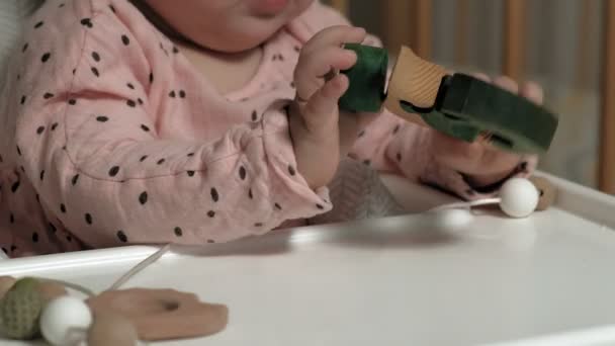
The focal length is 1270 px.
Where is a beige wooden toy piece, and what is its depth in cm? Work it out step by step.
Position in the image: (163, 313)
Endpoints: (88, 300), (227, 323)
Size in the image = sqrt((227 - 88)**2 + (323 - 300)**2) = 141 px
Real size ~ 6.4 cm
Distance from the camera = focal length * real size / size in the image = 1270 * 6.4 / 141 = 57.6 cm
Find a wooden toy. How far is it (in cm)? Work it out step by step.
Position in the image: (447, 102)
Endpoints: (342, 72), (554, 133)
Size in the image = sqrt((554 - 342)**2 + (133 - 72)**2) = 221 px
Real size ~ 11.1 cm
Distance from the camera = focal length * real size / size in the image = 1270 * 11.1 / 221 = 63.8 cm
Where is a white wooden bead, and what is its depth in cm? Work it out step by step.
Position in the image: (518, 197)
Endpoints: (517, 218), (520, 178)
Size in the image = sqrt((520 - 517)**2 + (218 - 178)**2) = 40 px
Real size ~ 2.3 cm
Distance from the camera = focal length * real size / size in the image = 1270 * 2.3 / 40 = 73.0 cm
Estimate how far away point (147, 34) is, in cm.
77.5
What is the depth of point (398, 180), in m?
0.87
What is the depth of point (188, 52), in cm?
81.9
